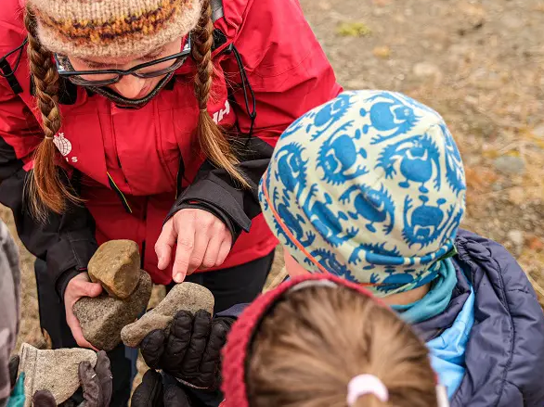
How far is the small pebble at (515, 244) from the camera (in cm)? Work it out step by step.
Endpoints: (516, 229), (516, 255)
Real size ≈ 13.3 cm
Size in the image = 255 - 229 = 26 px
Focal length ≈ 680 px
Distance from the camera = focal length * real size / size in the image = 680 * 13.3 / 26 = 347.8 cm
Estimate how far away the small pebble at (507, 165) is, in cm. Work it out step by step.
Endpoints: (493, 165), (524, 165)
Real size ≈ 17.8 cm
Size in the image = 524 - 493 = 31 px
Distance from the camera = focal length * real size / size in the image = 680 * 17.8 / 31 = 390.5 cm
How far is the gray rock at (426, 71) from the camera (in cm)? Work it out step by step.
Endpoints: (412, 69), (440, 71)
Real size ≈ 18.5 cm
Size in the image = sqrt((440 - 412)^2 + (71 - 69)^2) = 28 px
Distance from the camera = focal length * real size / size in the image = 680 * 18.5 / 28 = 449.3 cm
